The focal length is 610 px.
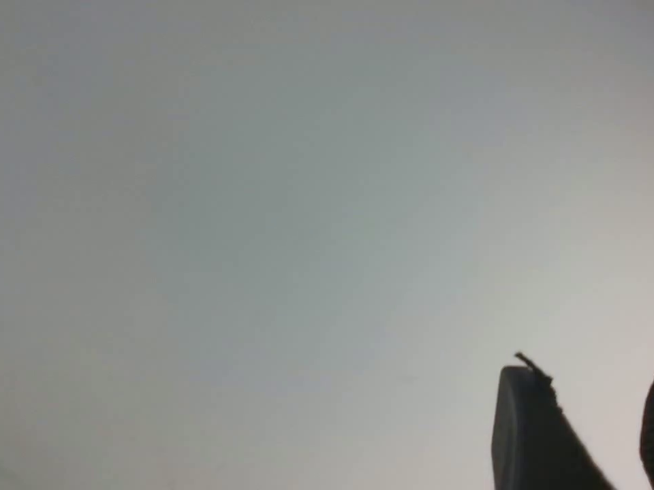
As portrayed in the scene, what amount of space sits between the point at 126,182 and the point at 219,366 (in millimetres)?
145

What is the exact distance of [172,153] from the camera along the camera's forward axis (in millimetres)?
413

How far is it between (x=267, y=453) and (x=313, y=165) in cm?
22.0

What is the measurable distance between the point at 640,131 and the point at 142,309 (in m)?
0.368

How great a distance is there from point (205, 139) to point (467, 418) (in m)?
0.281

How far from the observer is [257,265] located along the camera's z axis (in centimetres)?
43.2

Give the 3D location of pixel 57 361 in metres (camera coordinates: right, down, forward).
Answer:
(-0.189, 0.082, 0.444)

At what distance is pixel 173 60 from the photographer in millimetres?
400

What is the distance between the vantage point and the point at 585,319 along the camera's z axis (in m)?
0.449

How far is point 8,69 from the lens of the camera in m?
0.398

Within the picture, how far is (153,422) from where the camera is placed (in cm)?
45.8

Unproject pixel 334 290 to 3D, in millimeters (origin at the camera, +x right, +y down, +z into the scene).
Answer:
(6, 32, 438)

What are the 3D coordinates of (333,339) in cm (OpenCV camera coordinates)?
(0.5, 6.9, 44.7)

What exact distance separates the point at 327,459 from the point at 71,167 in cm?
27.7

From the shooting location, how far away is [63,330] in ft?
1.439

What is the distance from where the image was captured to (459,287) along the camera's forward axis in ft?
1.446

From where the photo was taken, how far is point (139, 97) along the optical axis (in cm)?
40.4

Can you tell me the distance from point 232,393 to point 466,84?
0.275 meters
